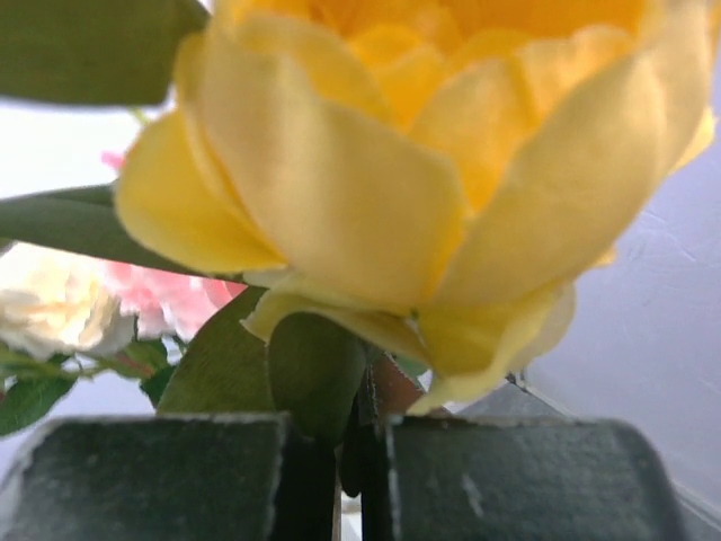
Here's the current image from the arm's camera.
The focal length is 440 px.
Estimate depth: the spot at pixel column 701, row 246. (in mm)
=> I'd say 431 mm.
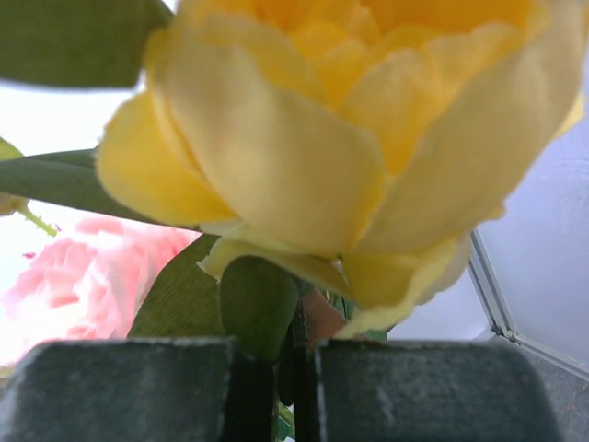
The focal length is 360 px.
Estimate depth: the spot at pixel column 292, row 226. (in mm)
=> I'd say 70 mm.
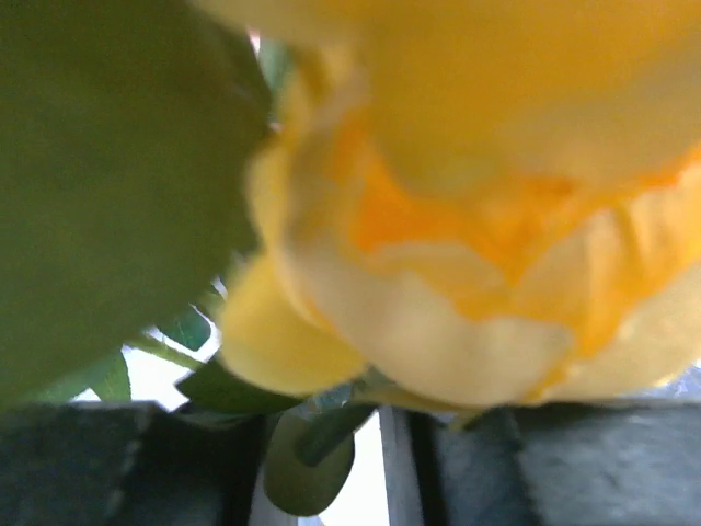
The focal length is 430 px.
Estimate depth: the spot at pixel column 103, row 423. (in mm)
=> I'd say 33 mm.
